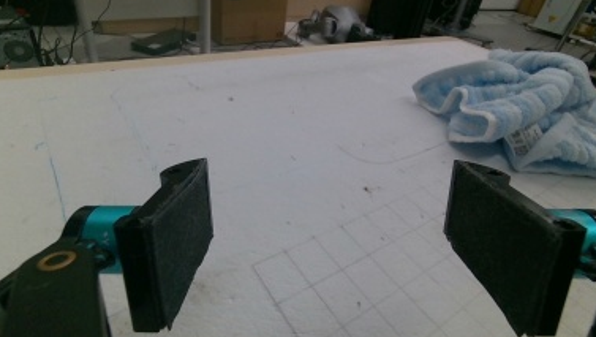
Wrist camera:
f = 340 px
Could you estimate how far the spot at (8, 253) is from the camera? around 0.158 m
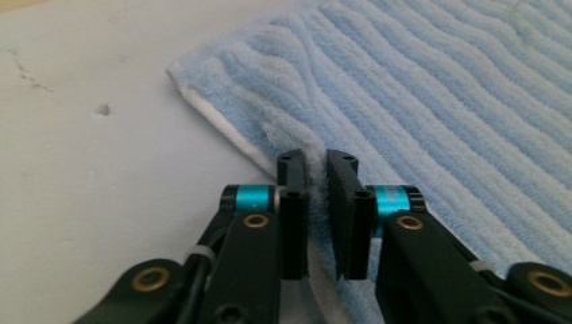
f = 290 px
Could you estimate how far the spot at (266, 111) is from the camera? around 0.112 m
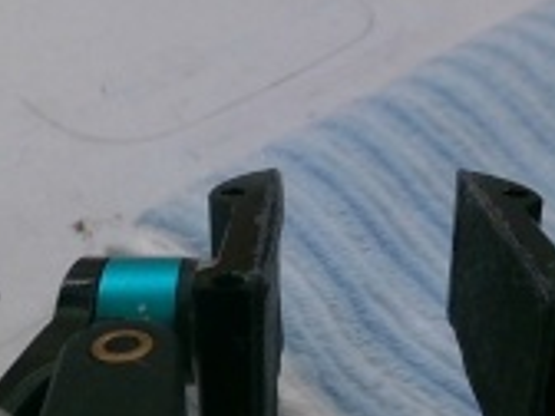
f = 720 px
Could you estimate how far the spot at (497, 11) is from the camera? around 0.306 m
